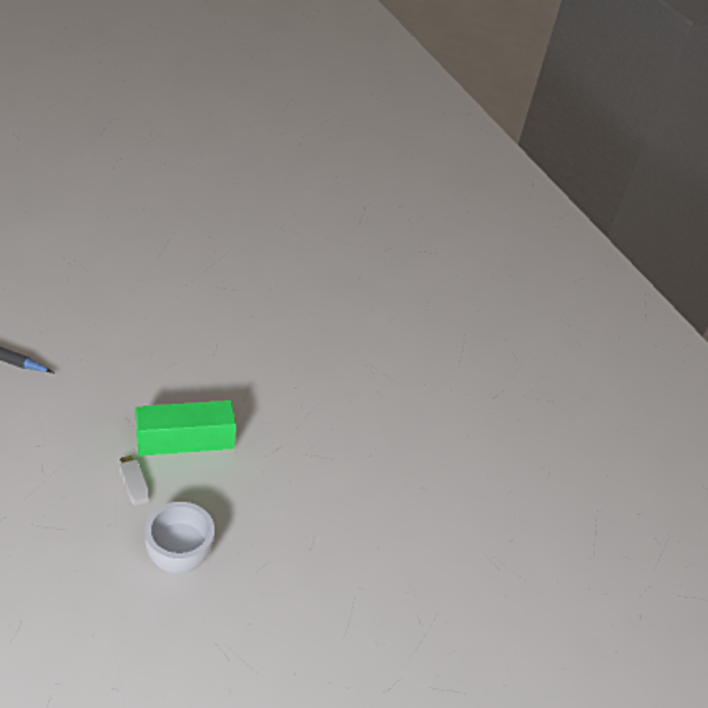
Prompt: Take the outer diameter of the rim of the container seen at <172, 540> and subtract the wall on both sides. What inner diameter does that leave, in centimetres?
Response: 3.6

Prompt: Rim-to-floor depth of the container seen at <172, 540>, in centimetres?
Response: 1.6

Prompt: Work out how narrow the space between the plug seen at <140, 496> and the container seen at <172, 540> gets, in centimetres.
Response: 2.2

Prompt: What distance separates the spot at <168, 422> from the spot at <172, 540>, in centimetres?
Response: 8.7

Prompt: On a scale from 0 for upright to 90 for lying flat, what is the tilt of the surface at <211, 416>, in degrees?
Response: 90

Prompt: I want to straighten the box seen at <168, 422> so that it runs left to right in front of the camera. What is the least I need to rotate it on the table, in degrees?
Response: 13

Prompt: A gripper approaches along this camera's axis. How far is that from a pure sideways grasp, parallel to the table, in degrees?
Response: 43

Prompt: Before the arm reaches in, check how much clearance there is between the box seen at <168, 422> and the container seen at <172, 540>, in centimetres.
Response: 5.9

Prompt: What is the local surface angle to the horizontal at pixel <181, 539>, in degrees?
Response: 0

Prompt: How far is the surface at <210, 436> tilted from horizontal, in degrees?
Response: 89

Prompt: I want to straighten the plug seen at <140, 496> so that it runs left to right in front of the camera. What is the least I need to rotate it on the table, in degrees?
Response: 66

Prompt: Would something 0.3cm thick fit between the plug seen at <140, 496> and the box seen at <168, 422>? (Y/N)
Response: Y

